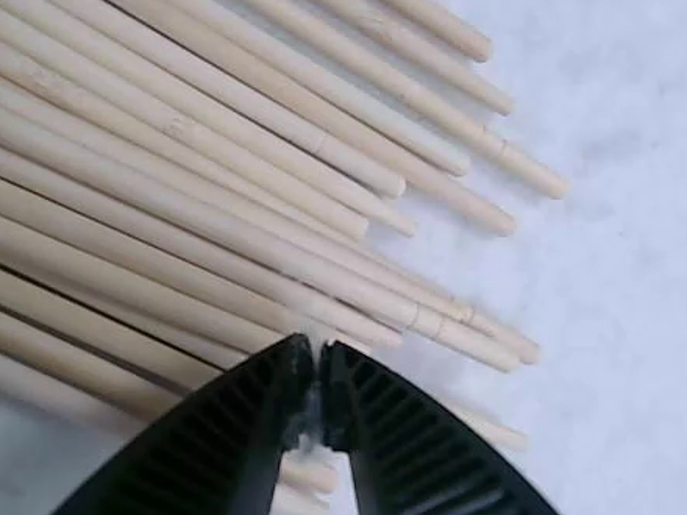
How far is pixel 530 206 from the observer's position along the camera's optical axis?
0.520 ft

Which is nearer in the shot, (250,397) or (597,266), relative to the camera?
(250,397)

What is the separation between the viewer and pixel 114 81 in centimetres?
13.5

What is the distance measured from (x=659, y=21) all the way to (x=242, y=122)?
10.9 centimetres

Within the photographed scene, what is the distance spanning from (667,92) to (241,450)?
137 mm

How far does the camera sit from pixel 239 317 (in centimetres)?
13.6

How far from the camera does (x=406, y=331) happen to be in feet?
0.496

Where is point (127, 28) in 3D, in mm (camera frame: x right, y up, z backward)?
(-41, 44, -138)

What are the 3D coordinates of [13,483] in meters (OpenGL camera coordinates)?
(-0.058, -0.039, -0.124)

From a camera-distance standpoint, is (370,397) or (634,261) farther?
(634,261)

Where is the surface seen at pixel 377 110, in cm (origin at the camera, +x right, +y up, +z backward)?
(0.7, 3.1, -14.9)

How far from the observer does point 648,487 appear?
16.3cm

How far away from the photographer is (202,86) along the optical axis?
0.140 m

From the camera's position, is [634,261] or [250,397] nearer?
[250,397]

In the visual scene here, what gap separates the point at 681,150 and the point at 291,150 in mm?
98

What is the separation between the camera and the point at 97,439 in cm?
12.9

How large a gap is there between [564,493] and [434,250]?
0.061 metres

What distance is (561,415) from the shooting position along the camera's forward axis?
0.517ft

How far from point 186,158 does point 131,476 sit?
0.065 metres

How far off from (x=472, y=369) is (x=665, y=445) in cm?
5.3

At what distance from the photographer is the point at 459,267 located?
0.501 feet
